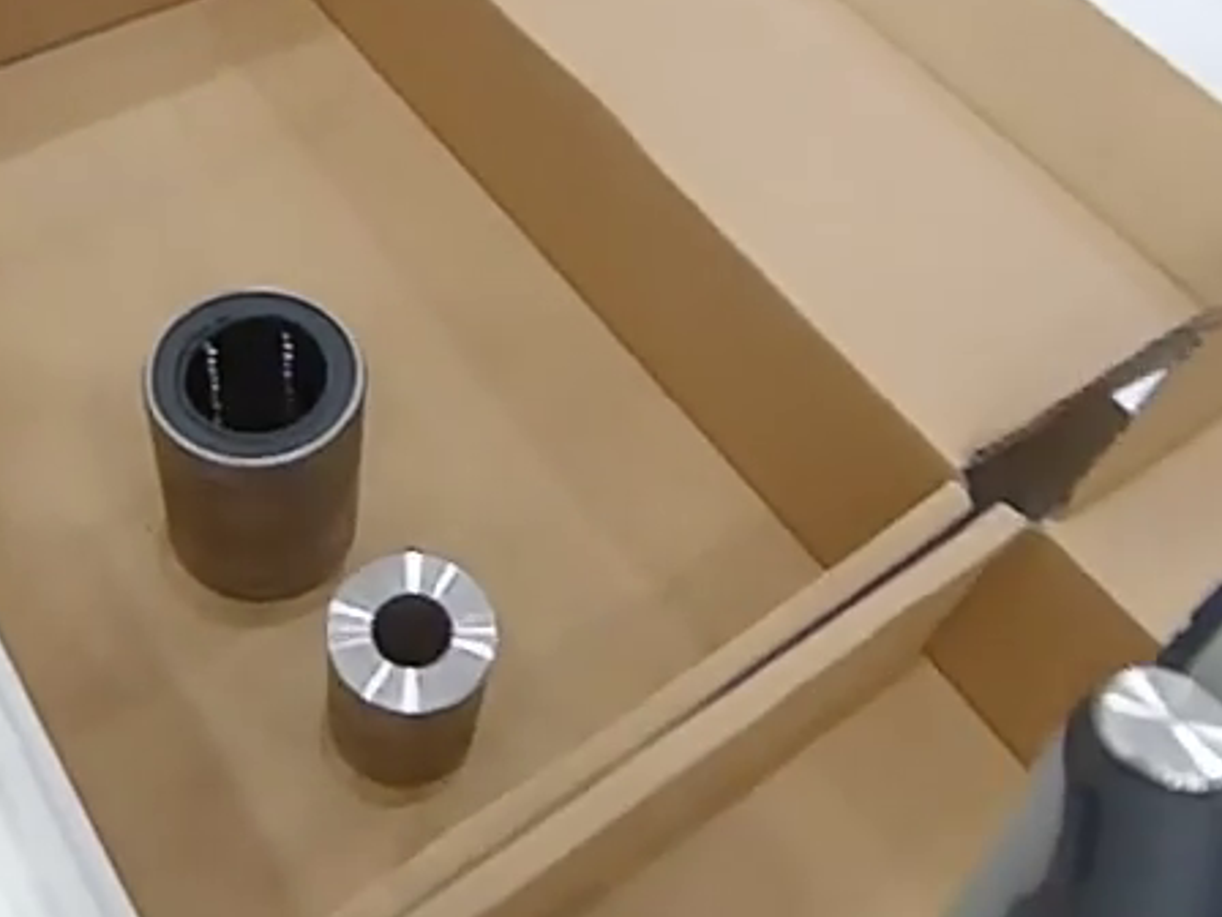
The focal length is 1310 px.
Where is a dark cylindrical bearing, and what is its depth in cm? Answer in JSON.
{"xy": [263, 448], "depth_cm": 28.8}
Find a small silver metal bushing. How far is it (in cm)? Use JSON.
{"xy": [407, 664], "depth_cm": 30.3}
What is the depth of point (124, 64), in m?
0.449
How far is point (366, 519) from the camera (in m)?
0.356
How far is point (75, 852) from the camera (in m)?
0.215
